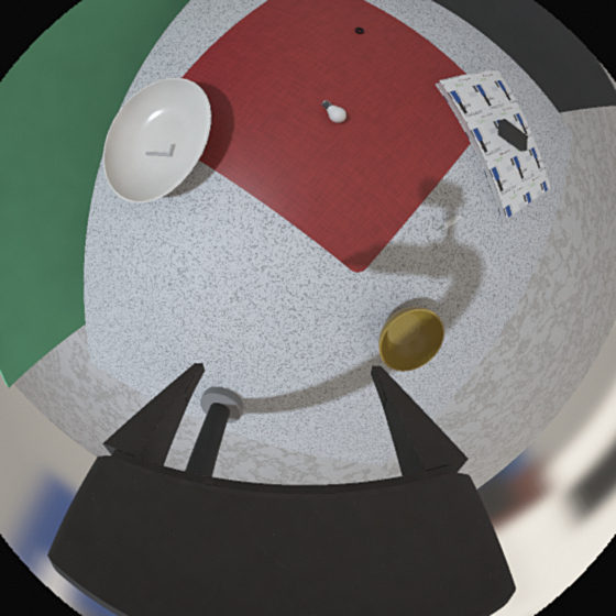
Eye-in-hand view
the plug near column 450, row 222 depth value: 11.7 inches
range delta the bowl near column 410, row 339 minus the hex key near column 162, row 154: 5.1 inches
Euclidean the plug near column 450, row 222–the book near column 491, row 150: 6.1 inches
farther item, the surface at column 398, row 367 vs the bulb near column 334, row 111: the surface at column 398, row 367
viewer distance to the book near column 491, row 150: 9.3 inches
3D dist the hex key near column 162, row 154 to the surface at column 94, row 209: 7.4 inches
